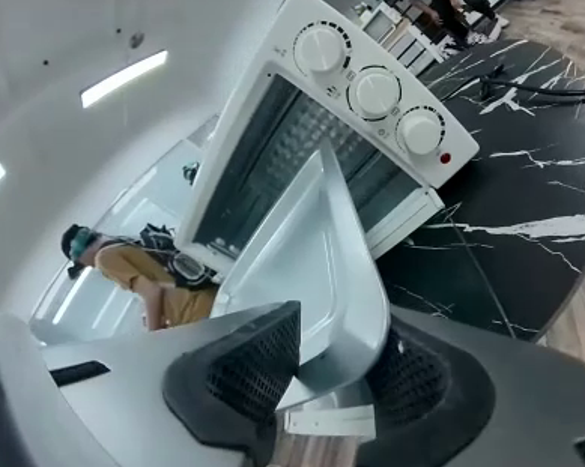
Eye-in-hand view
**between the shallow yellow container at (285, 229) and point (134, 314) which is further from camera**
not in view

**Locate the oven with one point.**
(351, 120)

